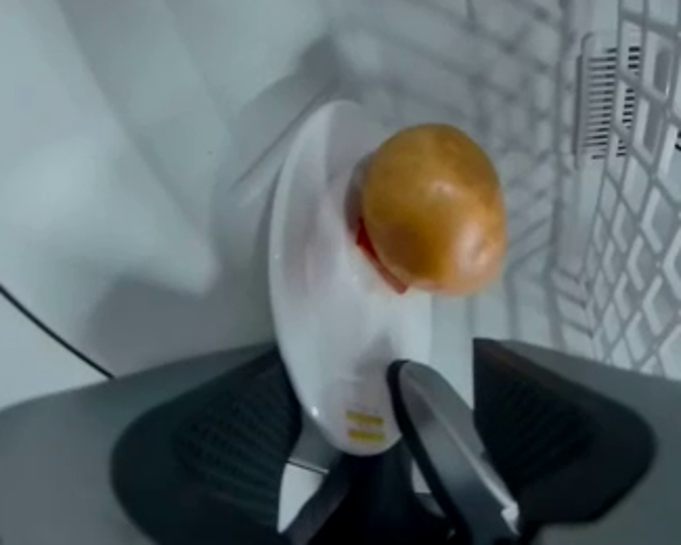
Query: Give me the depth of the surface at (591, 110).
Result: By my estimate, the surface at (591, 110) is 15.5cm from the camera.
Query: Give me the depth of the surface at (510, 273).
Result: By my estimate, the surface at (510, 273) is 29.9cm from the camera.
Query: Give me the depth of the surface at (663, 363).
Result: By my estimate, the surface at (663, 363) is 11.6cm from the camera.
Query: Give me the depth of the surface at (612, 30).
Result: By my estimate, the surface at (612, 30) is 10.9cm from the camera.
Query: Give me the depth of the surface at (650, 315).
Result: By my estimate, the surface at (650, 315) is 12.9cm from the camera.
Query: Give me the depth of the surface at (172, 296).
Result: By my estimate, the surface at (172, 296) is 8.0cm from the camera.
